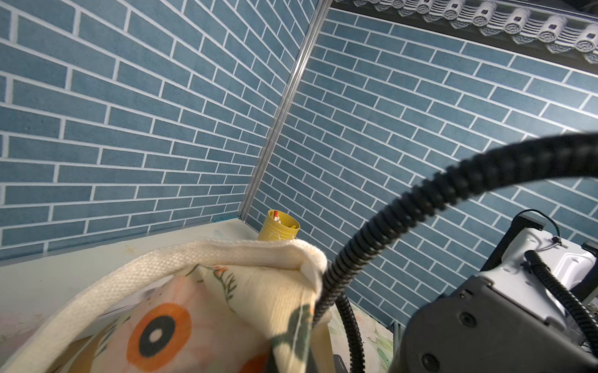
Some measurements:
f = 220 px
1. Is the distance from the camera to the spot at pixel (x=91, y=43) greater than the distance to the spot at pixel (x=445, y=51)? Write 1 for yes and 0 for no.
0
2. What's the depth of the spot at pixel (x=31, y=82) in this frame? (in mm)
334
3. Tell me the distance from the viewpoint to the spot at pixel (x=158, y=240). (in mm)
583
4. So how far is the spot at pixel (x=91, y=43) from the spot at pixel (x=298, y=6)? (in mm)
610
